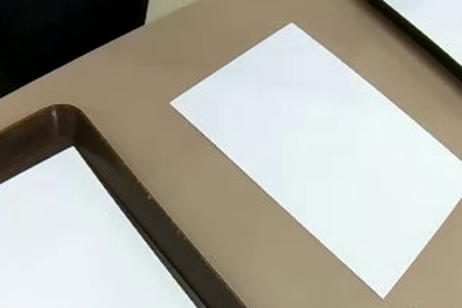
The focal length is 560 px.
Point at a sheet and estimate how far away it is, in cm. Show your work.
Location: (310, 131)
Edges: (235, 59), (430, 238)
Span in pixels = √((430 - 235)² + (238 - 59)²) = 265 px
Actual span ≈ 29.5 cm
Depth = focal length × actual span / span in pixels = 560 × 29.5 / 265 = 62.3 cm
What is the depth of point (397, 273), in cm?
53.1
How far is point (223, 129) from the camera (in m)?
0.585
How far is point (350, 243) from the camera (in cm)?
54.0
